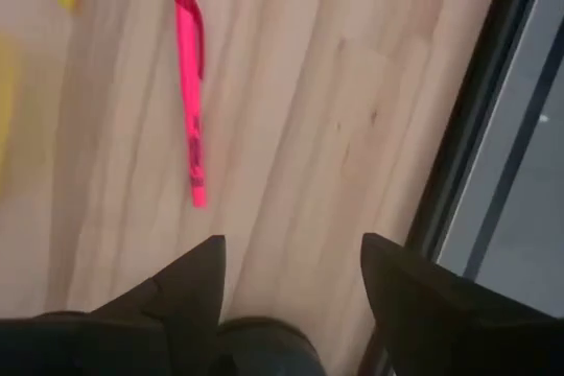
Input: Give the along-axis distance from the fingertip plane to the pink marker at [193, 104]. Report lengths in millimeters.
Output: 129 millimeters
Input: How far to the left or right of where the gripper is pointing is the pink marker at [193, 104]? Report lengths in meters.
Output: left by 0.056 meters
